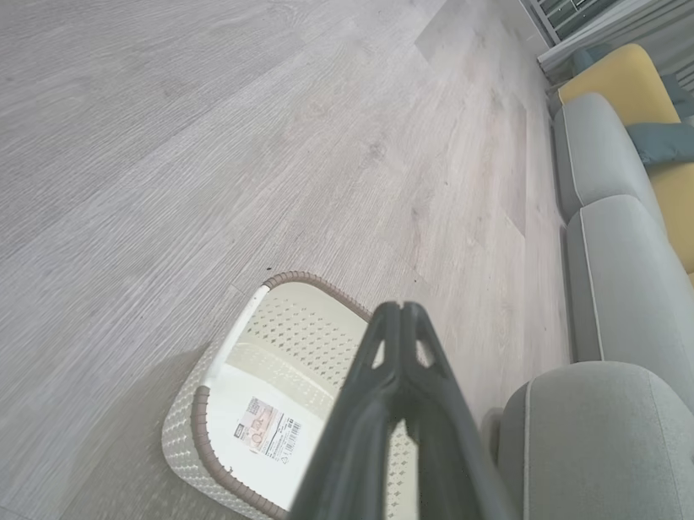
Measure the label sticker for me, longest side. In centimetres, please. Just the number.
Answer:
7.7
